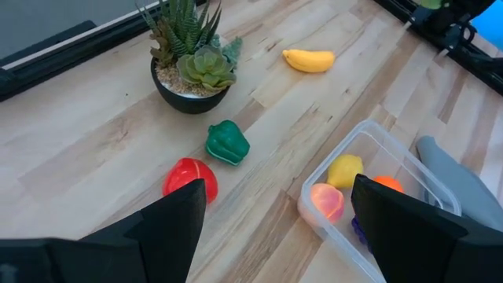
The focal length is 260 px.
<question>Up or down, in the image from the gripper's camera, to point the fingers at the grey cloth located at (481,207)?</question>
<answer>down</answer>
<question>Lateral shift needed to align the end effector with the container located at (372,148) (millimetres)?</question>
<answer>right 184</answer>
<question>How far to go forward till I'm level with the grey cloth (millimetres)? Just the number.</question>
<answer>224</answer>
<question>Give me the range from the camera to the red fruit located at (189,170). [millimetres] Just the number.</question>
<answer>273</answer>
<question>Before grasping the red fruit located at (189,170), does the gripper need to go left? Yes or no?</question>
<answer>Yes.</answer>
